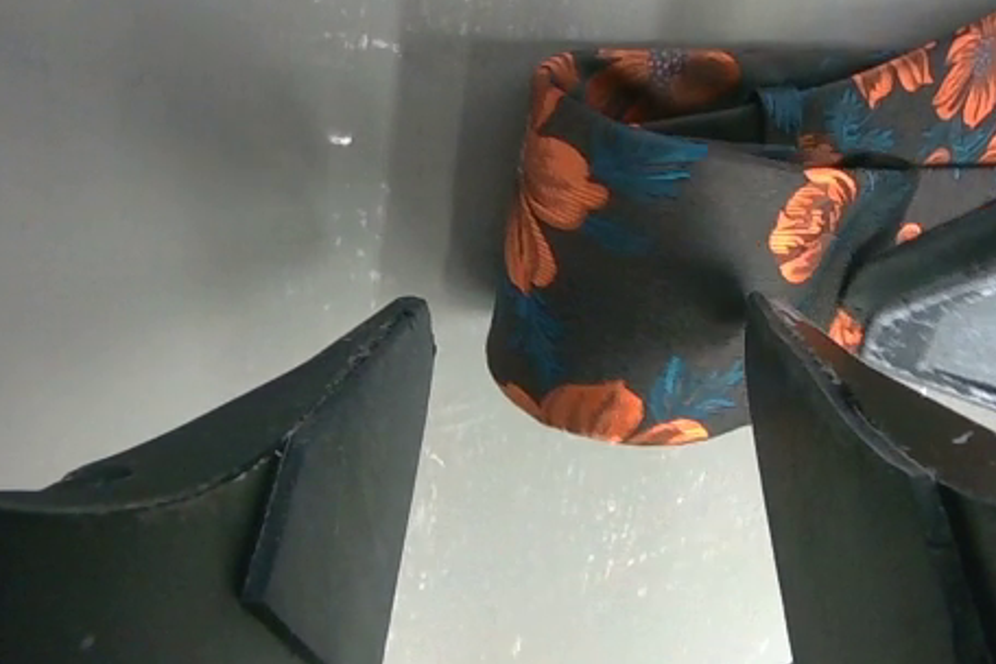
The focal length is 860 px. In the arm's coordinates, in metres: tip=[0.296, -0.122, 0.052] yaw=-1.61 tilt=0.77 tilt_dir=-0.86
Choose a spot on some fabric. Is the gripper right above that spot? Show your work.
Fabric: at (695, 178)
Spot straight below the gripper: (584, 316)
Offset right in the picture ≈ 0.014 m
Offset up in the picture ≈ 0.026 m
Picture right, in the arm's axes = (cos(yaw), sin(yaw)) = (cos(-1.61), sin(-1.61)) = (-0.039, -0.999)
Picture up, in the arm's axes = (-sin(yaw), cos(yaw)) = (0.999, -0.039)
Move = offset right × picture right + offset up × picture up = 0.014 × (-0.039, -0.999) + 0.026 × (0.999, -0.039) = (0.025, -0.015) m
Goal = tip + move = (0.296, -0.122) + (0.025, -0.015) = (0.321, -0.137) m
Length of the move = √(0.025² + (-0.015)²) = 0.029 m
Lined up (within 0.02 m)? 0.029 ≥ 0.02, so no
